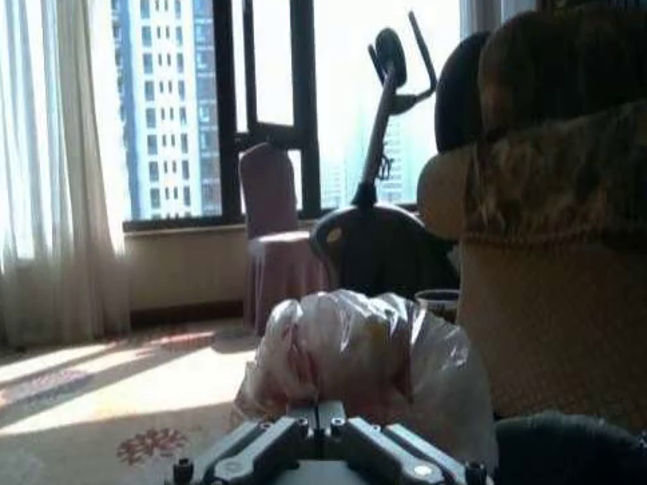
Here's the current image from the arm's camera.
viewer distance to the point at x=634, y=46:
1.41 meters.
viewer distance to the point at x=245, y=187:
2.90 meters.
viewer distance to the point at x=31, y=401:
1.67 meters.
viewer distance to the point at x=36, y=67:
2.54 meters.
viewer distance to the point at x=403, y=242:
2.44 meters.
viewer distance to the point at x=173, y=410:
1.56 meters.
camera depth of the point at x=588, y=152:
0.88 meters.
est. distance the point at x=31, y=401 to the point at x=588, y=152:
1.98 meters.
